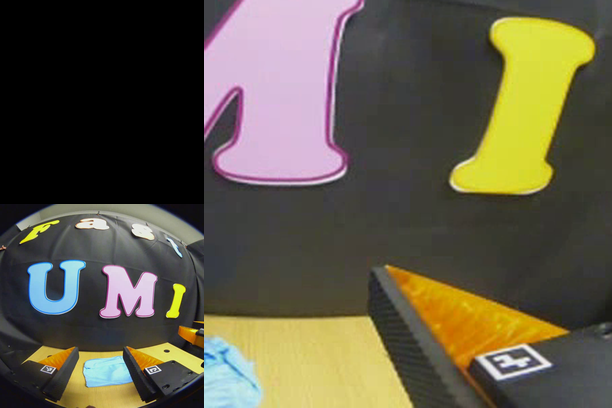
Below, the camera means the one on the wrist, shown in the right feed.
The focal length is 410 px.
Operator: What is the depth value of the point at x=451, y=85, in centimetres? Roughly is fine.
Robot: 40 cm
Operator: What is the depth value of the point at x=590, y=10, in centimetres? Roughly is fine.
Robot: 41 cm
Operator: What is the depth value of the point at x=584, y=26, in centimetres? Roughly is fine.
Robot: 42 cm
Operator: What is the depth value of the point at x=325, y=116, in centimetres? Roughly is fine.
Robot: 37 cm
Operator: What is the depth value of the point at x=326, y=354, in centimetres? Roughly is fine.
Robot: 51 cm
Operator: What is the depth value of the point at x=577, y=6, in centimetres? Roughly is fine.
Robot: 40 cm
